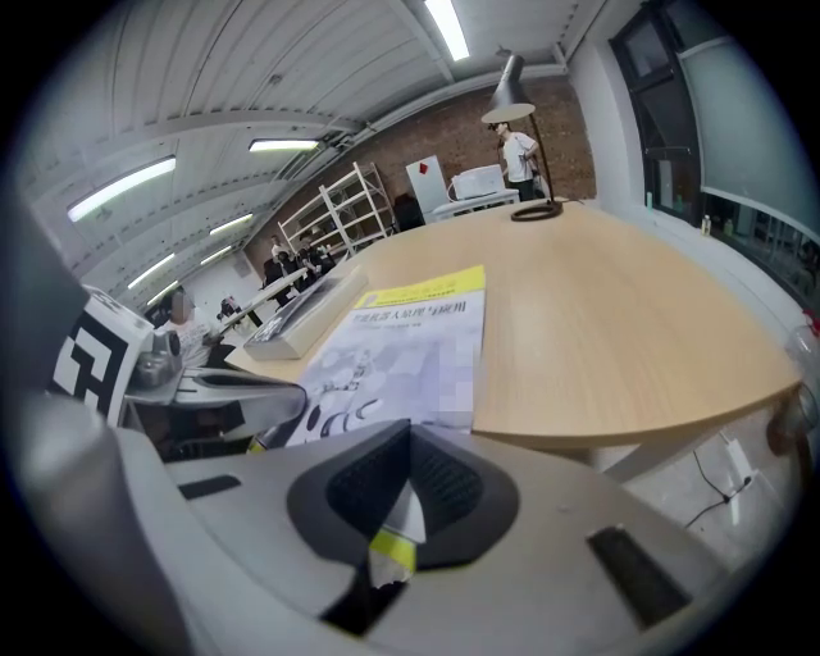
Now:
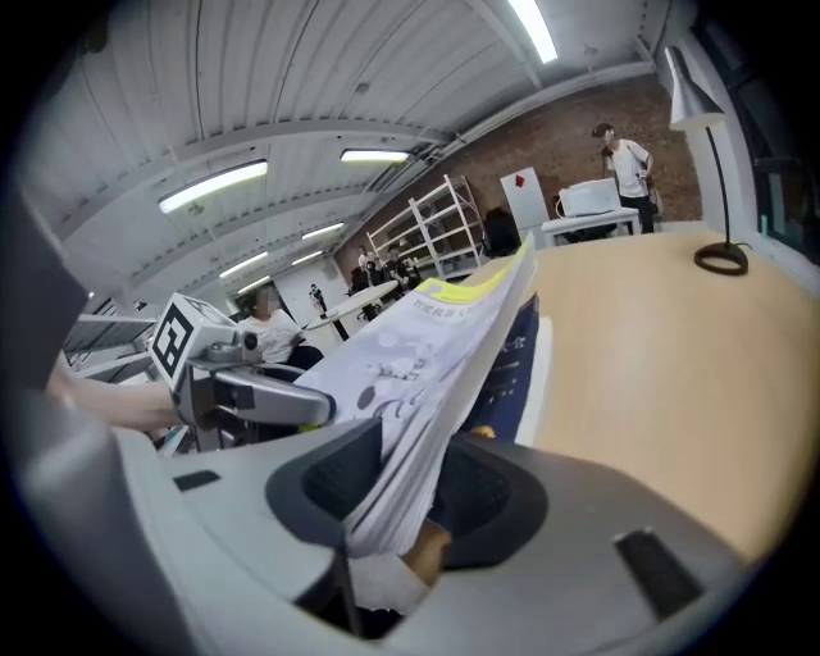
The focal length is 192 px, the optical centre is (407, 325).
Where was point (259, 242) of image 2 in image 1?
[165, 244]
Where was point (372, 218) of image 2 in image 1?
[282, 207]
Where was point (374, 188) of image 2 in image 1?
[284, 176]
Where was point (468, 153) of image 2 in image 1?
[378, 140]
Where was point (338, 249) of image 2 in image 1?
[249, 241]
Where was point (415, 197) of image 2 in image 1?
[326, 185]
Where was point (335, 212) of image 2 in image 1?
[243, 202]
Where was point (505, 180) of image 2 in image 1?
[410, 167]
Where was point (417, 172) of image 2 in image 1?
[327, 159]
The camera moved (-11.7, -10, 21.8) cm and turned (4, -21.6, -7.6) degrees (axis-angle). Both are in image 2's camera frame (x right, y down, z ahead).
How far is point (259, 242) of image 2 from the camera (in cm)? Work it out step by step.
Same point in image 1: (165, 244)
Lens distortion: too large to triangulate
Estimated depth ≈ 389.9 cm
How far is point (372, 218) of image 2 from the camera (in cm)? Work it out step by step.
Same point in image 1: (282, 207)
Lens distortion: too large to triangulate
Estimated depth ≈ 560.5 cm
